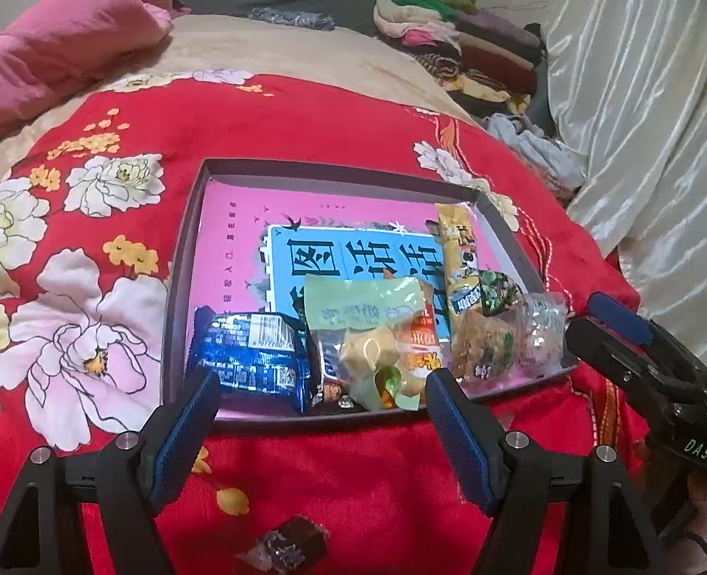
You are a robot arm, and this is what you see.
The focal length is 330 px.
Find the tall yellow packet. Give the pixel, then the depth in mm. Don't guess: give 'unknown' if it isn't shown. [459, 260], 239 mm
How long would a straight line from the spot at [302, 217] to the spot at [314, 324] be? around 127 mm
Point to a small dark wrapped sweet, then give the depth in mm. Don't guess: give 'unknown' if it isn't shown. [290, 546], 121 mm
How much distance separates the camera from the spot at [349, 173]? around 312 mm
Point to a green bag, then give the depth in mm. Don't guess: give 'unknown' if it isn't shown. [360, 314], 199 mm
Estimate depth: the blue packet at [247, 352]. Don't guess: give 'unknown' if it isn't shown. around 170 mm
